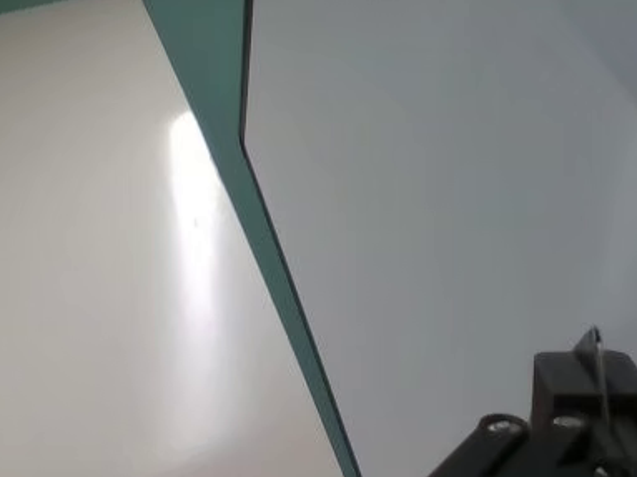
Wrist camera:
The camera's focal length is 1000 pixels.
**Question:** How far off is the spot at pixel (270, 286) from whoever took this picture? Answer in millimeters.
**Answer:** 1671

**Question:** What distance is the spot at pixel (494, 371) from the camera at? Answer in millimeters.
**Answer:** 499

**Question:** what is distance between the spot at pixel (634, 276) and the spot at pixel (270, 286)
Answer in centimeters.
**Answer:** 134.0

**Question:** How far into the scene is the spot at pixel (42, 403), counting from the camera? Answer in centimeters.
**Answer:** 134.2

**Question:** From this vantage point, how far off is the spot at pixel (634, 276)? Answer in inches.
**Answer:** 13.6

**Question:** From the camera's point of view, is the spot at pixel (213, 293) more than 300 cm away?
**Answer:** no

